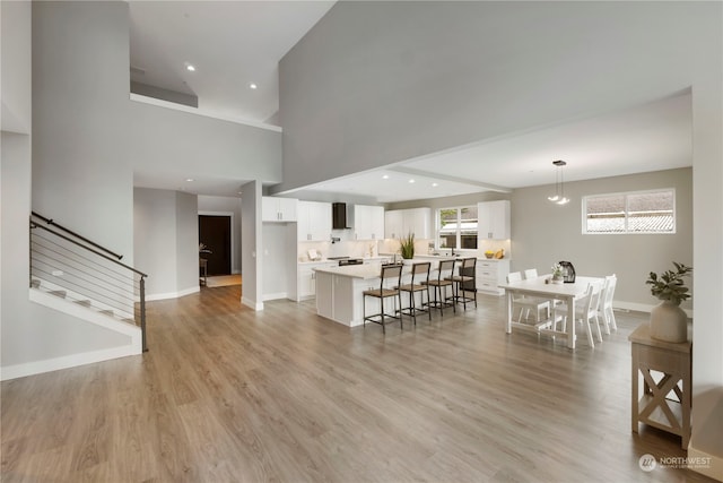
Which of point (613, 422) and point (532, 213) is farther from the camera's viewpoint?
point (532, 213)

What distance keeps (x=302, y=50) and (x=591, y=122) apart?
5.27 meters

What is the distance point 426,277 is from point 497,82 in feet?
12.8

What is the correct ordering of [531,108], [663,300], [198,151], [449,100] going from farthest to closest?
[198,151] → [449,100] → [531,108] → [663,300]

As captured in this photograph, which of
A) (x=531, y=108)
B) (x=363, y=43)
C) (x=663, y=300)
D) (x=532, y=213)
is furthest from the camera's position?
(x=532, y=213)

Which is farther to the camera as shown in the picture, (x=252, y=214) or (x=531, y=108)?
(x=252, y=214)

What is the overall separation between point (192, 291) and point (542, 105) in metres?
8.70

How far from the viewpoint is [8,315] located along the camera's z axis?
11.5 feet

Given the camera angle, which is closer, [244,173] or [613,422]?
[613,422]

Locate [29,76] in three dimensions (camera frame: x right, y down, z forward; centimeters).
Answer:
(-386, -192, 370)

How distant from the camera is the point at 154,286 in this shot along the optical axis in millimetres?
7578

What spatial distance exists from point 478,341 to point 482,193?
5189mm

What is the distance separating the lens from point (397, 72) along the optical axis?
4207 millimetres

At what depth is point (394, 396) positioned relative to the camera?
2.96m

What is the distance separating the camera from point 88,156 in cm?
459

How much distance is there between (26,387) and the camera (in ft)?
10.7

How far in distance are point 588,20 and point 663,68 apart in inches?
28.1

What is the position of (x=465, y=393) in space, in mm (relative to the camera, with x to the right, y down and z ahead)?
(990, 1434, 3008)

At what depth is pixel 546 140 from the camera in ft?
12.6

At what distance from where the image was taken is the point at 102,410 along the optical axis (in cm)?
280

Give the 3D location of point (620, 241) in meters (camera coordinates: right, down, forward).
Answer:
(5.22, 0.00, 6.39)

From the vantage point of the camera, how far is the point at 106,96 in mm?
4758

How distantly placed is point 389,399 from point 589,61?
330cm
